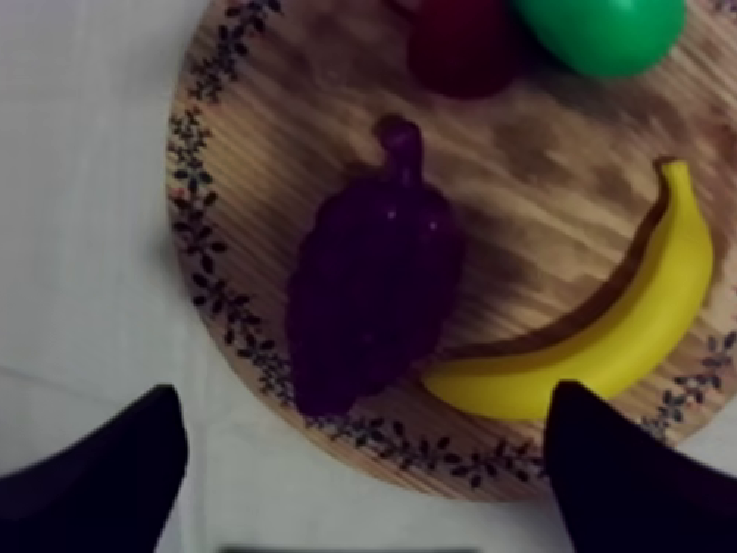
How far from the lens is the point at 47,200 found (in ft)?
0.905

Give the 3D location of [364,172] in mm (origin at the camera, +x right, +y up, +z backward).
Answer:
(-2, 45, -245)

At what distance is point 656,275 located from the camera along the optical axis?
209 mm

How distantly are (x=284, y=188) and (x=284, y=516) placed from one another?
177 mm

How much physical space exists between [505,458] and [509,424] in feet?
0.058

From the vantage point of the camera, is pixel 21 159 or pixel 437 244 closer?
pixel 437 244

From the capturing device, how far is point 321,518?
290mm

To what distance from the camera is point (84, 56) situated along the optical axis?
0.255m

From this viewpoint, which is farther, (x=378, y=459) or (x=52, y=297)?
(x=52, y=297)

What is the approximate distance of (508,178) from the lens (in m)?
0.237

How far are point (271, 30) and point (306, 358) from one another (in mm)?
143

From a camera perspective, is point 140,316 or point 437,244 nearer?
point 437,244

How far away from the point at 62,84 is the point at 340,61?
153mm

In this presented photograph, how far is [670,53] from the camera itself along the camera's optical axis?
0.210 meters

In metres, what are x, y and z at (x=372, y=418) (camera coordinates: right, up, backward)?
(0.002, -0.066, -0.262)

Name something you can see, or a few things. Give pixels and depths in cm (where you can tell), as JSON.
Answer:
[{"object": "board", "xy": [542, 161], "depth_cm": 23.3}, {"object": "green pear", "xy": [597, 22]}, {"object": "small red fruit", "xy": [465, 46], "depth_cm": 19.3}, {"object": "banana", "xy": [612, 324], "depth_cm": 21.8}, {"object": "grapes", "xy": [371, 287], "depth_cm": 20.9}]

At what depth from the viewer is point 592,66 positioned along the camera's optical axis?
7.46 inches

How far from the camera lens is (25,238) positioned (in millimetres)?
283
